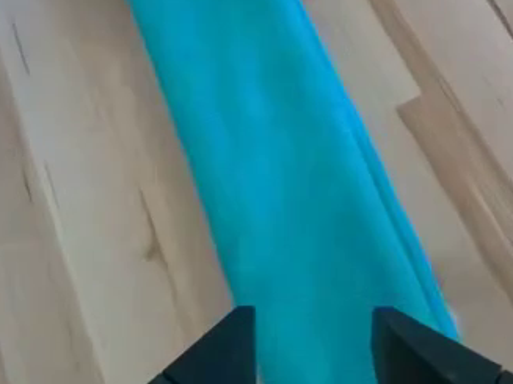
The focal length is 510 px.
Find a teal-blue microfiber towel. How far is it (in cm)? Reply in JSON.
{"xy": [320, 256], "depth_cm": 20.6}
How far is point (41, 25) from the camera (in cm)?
26.8
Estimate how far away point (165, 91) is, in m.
0.240
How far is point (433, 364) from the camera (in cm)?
7.8
